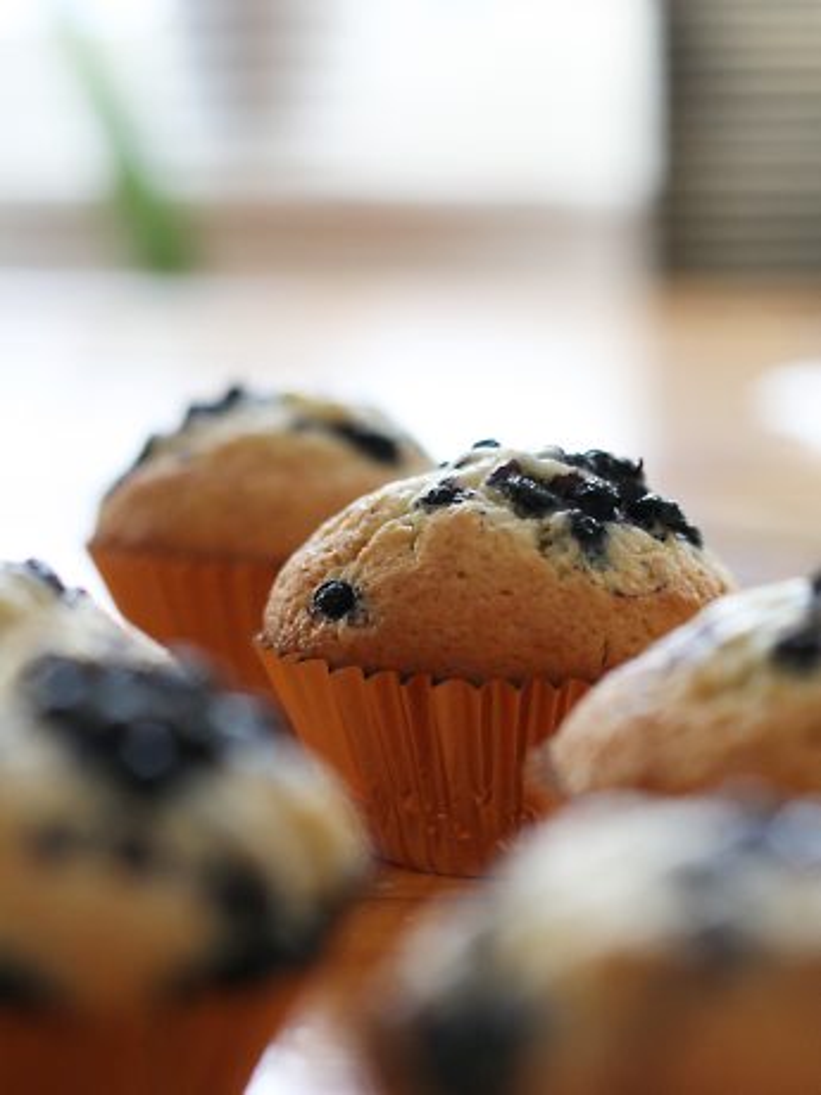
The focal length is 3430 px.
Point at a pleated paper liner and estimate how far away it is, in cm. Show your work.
Location: (427, 755)
Edges: (272, 686), (546, 803)
Apparent size = √((546 - 272)² + (803 - 686)²) = 298 px
Real size ≈ 4.5 cm
Depth = focal length · real size / apparent size = 3430 · 4.5 / 298 = 51.8 cm
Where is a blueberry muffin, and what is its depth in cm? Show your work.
Location: (472, 632)
Edges: (329, 760), (643, 474)
Apparent size = √((643 - 329)² + (760 - 474)²) = 425 px
Real size ≈ 6.3 cm
Depth = focal length · real size / apparent size = 3430 · 6.3 / 425 = 50.8 cm
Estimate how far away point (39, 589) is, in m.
0.466
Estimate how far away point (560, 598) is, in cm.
50.2
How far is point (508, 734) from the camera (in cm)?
50.8
